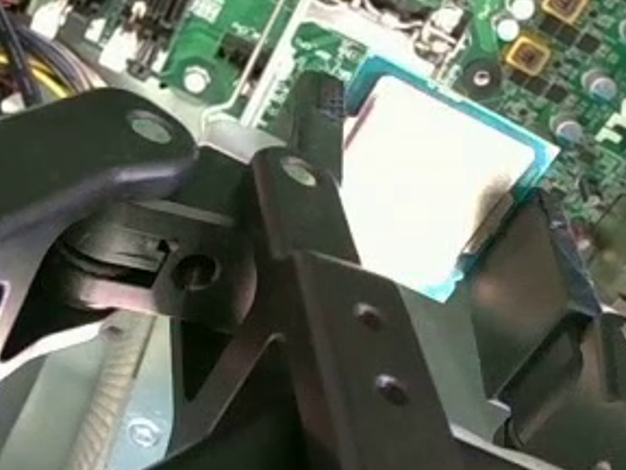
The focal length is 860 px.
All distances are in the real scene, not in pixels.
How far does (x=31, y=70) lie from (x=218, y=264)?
171 mm

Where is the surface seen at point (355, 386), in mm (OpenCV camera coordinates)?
(4, 14, 80)

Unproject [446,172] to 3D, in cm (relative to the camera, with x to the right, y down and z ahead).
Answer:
(2.3, -1.1, 14.9)

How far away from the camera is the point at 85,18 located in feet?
0.832

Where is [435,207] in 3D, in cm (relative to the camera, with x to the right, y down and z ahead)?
(2.2, -0.5, 15.1)

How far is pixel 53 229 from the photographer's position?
0.096 m

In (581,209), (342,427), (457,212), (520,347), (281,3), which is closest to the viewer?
(342,427)

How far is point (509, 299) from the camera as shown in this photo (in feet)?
0.456

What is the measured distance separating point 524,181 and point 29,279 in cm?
8.7

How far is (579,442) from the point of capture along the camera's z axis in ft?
0.349

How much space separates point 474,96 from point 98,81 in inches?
4.63

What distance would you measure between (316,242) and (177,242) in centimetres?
2.0

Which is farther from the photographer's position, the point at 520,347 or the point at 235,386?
the point at 520,347

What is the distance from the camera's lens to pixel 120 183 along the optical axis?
0.103m

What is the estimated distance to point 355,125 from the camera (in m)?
0.147

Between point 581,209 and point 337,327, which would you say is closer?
point 337,327

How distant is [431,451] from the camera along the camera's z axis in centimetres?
7.6

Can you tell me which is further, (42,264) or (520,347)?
(520,347)

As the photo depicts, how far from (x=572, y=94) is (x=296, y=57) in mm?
86

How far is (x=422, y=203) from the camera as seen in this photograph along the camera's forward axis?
0.151 m

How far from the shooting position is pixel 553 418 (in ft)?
0.382

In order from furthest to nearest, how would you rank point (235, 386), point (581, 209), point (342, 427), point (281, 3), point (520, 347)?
point (581, 209), point (281, 3), point (520, 347), point (235, 386), point (342, 427)

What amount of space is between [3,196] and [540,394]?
7.7 cm
